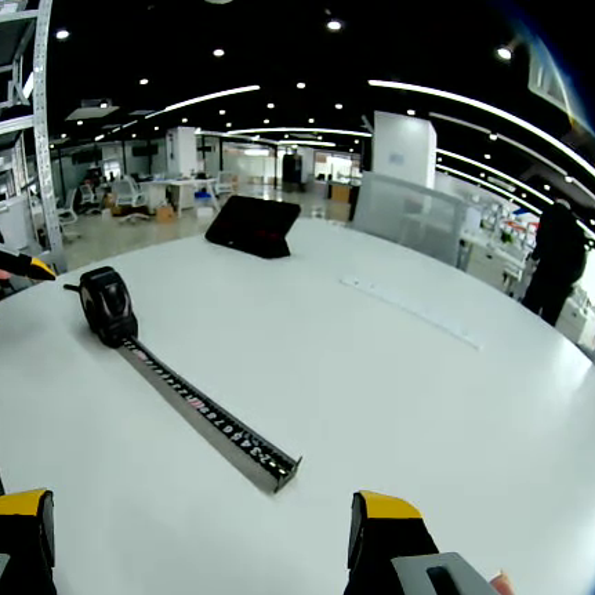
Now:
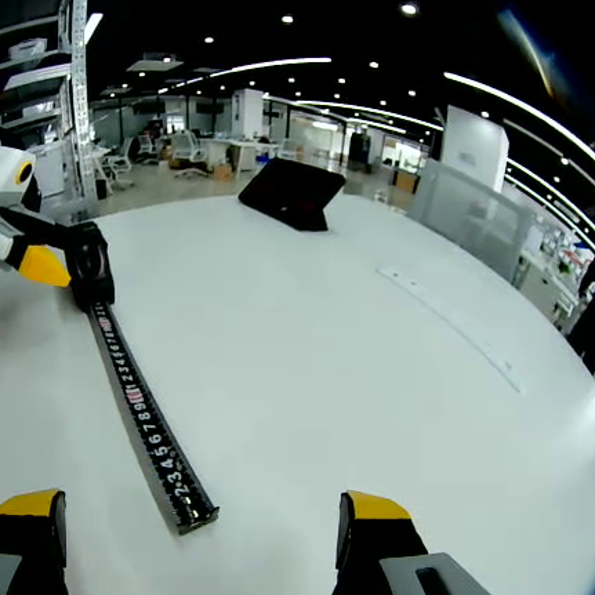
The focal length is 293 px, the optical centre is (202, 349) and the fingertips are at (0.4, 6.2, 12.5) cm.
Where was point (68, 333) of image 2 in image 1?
[103, 366]
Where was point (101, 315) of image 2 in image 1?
[132, 348]
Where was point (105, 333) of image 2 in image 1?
[146, 362]
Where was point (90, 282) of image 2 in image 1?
[117, 319]
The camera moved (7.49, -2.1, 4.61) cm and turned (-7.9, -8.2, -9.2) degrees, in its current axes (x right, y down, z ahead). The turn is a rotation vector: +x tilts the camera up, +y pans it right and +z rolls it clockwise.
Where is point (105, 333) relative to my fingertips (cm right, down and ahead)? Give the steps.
In image 1: (146, 362)
Lens distortion: small
Corrected for the turn = (146, 362) rotated by (7.9, 8.2, 9.2) degrees = (190, 316)
Shift in x = 190 − 105 = 85 px
Pixels from centre = 190 − 202 = -12 px
Depth = (focal length × move right − pixels from centre × move ahead) ÷ shift = (293 × 7.49 − (-12) × 4.61) ÷ 85 = (2194.57 − (-55.32)) ÷ 85 = 2249.89 ÷ 85 = 26.5 cm
Right of the camera ≈ -9.2 cm
Down from the camera ≈ -1.5 cm
From the fingertips = (right, down, depth) − fingertips = (-9.2, -1.5, 26.5) − (0.4, 6.2, 12.5) = (-9.6, -7.7, 14.0) cm
Would closing now pinch that exact spot? no
